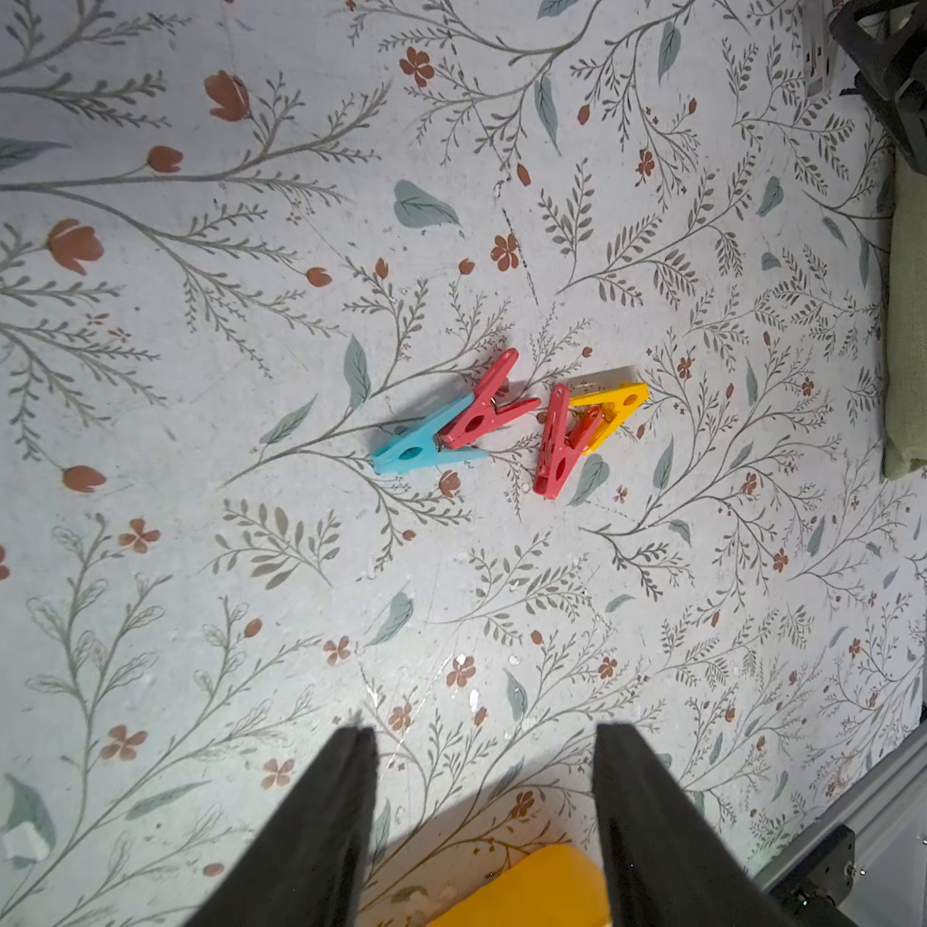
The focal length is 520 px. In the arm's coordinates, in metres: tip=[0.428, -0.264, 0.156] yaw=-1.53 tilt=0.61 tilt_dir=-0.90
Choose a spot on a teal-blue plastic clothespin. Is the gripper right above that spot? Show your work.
Teal-blue plastic clothespin: at (412, 452)
Spot straight below the gripper: (325, 542)
Error right in the picture ≈ 0.038 m
Error up in the picture ≈ 0.035 m
Picture right, in the arm's axes = (cos(yaw), sin(yaw)) = (cos(-1.53), sin(-1.53)) = (0.041, -0.999)
Picture up, in the arm's axes = (-sin(yaw), cos(yaw)) = (0.999, 0.041)
Move = error right · picture right + error up · picture up = 0.038 · (0.041, -0.999) + 0.035 · (0.999, 0.041) = (0.037, -0.037) m
Goal = tip + move = (0.428, -0.264) + (0.037, -0.037) = (0.465, -0.301) m
Length of the move = √(0.037² + (-0.037)²) = 0.052 m
Lined up (within 0.02 m)? 0.052 ≥ 0.02, so no
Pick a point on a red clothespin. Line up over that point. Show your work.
Red clothespin: at (484, 416)
Spot straight below the gripper: (325, 542)
Error right in the picture ≈ 0.073 m
Error up in the picture ≈ 0.050 m
Picture right, in the arm's axes = (cos(yaw), sin(yaw)) = (cos(-1.53), sin(-1.53)) = (0.041, -0.999)
Picture up, in the arm's axes = (-sin(yaw), cos(yaw)) = (0.999, 0.041)
Move = error right · picture right + error up · picture up = 0.073 · (0.041, -0.999) + 0.050 · (0.999, 0.041) = (0.053, -0.071) m
Goal = tip + move = (0.428, -0.264) + (0.053, -0.071) = (0.481, -0.335) m
Length of the move = √(0.053² + (-0.071)²) = 0.089 m
Lined up to begin with (within 0.02 m)? 0.089 ≥ 0.02, so no
